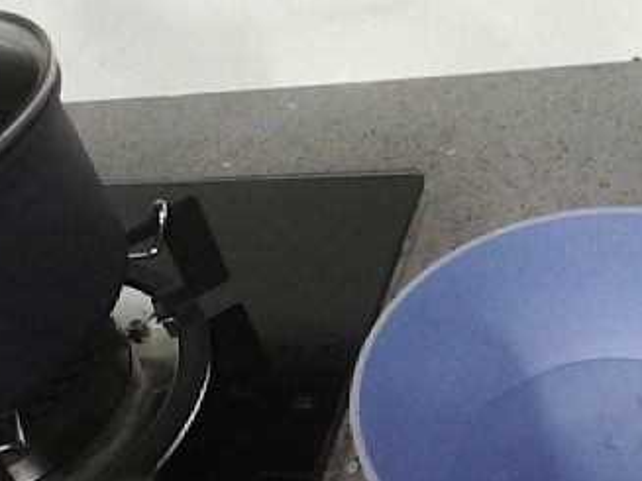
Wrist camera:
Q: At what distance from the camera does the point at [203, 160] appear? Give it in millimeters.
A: 562 mm.
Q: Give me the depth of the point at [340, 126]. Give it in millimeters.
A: Looks like 551 mm.
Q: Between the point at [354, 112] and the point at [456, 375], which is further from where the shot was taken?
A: Probably the point at [354, 112].
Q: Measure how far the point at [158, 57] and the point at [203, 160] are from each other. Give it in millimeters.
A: The distance is about 102 mm.
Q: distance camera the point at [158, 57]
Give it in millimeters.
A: The point at [158, 57] sits about 628 mm away.
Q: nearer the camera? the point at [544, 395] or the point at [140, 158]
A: the point at [544, 395]
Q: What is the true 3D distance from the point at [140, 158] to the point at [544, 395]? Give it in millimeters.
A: About 323 mm apart.
